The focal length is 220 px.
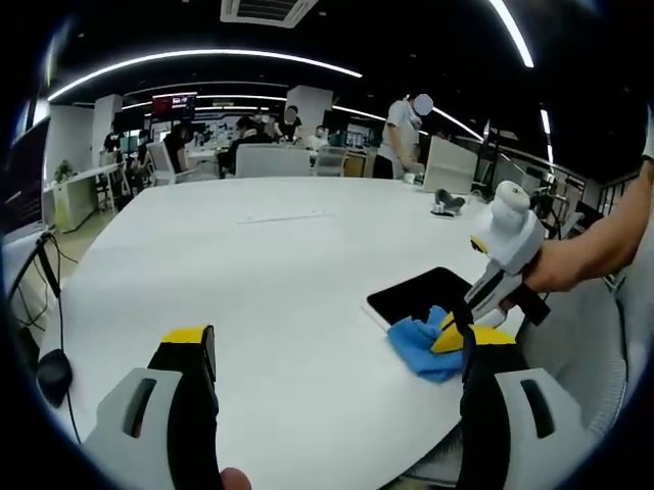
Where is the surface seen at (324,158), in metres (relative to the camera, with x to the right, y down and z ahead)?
(-0.157, -1.098, 2.783)

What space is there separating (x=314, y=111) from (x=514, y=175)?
4.767m

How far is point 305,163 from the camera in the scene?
1.250m

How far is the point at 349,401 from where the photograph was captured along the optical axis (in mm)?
178

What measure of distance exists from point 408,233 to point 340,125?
4.002 m

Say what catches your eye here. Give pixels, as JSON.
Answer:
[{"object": "mirror", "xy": [418, 294]}]

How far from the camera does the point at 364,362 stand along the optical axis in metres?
0.225

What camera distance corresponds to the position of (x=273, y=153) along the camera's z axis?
114.4 centimetres

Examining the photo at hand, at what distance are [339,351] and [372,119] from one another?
5.349m

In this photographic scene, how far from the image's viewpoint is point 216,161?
2.397 meters

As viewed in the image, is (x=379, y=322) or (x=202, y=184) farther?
(x=202, y=184)

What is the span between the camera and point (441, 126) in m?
4.183

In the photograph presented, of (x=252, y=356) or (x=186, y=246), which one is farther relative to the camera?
(x=186, y=246)

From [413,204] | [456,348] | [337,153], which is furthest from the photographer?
[337,153]

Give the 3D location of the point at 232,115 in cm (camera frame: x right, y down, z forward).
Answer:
(-252.4, -302.3, 419.4)

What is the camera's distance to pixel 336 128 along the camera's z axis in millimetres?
3876

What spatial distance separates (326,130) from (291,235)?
3805 millimetres

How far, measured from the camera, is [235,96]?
3970 mm
